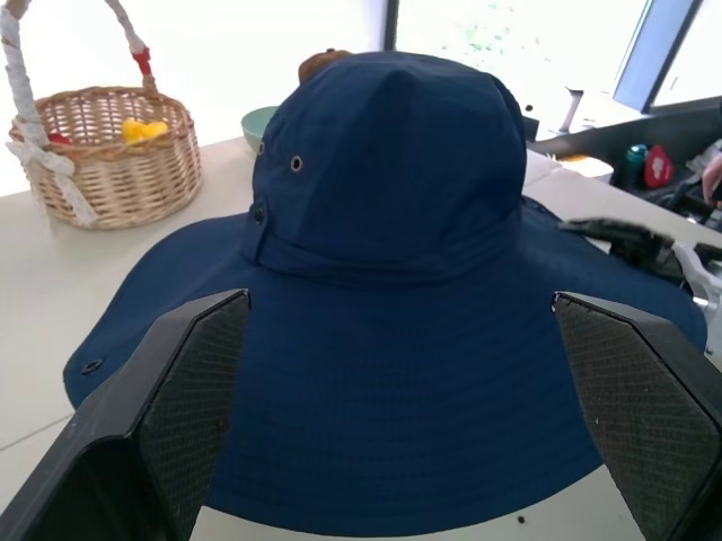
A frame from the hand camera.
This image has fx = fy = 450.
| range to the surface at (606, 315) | 9cm. |
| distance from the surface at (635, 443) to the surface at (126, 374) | 8cm. |
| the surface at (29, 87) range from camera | 43cm. |
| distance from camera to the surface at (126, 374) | 7cm. |
